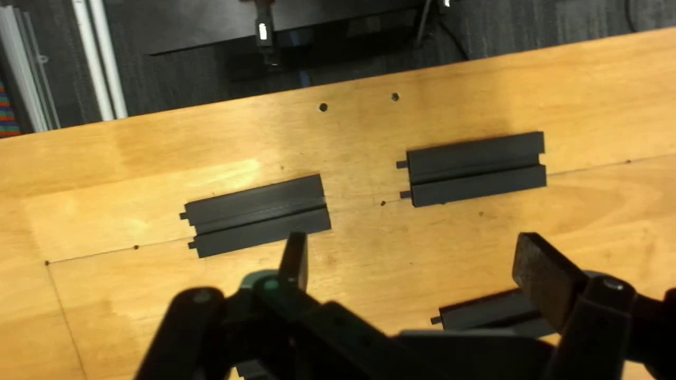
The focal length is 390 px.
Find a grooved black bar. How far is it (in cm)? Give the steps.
Location: (475, 157)
Edge pixels: (408, 168), (544, 146)
Apparent size = sqrt((544 - 408)^2 + (168 - 146)^2) = 138 px
Actual size: about 15.6 cm
Distance = focal length * actual size / apparent size = 390 * 15.6 / 138 = 44.1 cm
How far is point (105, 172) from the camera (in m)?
0.436
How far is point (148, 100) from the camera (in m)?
1.313
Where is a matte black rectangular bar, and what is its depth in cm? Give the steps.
Location: (437, 193)
Edge pixels: (412, 197), (545, 175)
Apparent size = sqrt((545 - 412)^2 + (197 - 175)^2) = 135 px
Actual size: about 15.3 cm
Distance = focal length * actual size / apparent size = 390 * 15.3 / 135 = 44.2 cm
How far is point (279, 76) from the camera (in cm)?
130.1
